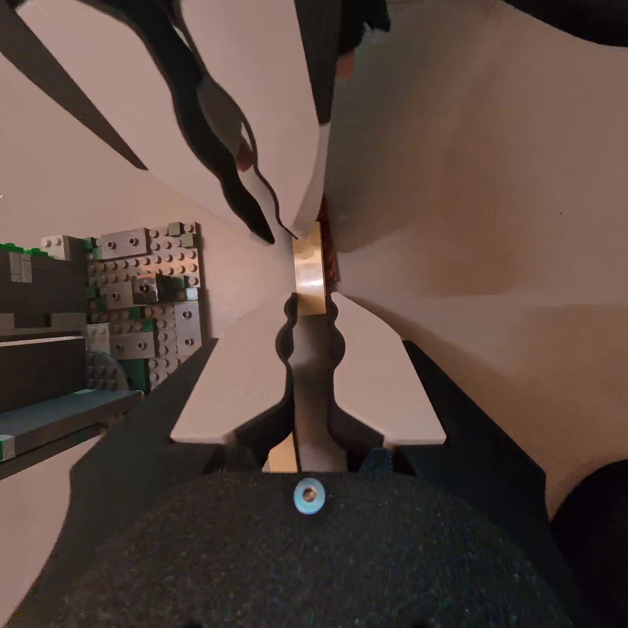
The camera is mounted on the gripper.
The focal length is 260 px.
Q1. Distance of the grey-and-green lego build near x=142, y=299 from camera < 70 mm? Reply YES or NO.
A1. NO

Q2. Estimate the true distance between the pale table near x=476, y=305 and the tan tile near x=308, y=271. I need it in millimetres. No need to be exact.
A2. 87

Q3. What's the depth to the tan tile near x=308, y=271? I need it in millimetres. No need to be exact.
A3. 140

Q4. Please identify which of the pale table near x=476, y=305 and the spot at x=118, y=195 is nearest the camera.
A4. pale table near x=476, y=305

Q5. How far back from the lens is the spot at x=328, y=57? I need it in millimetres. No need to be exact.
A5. 65

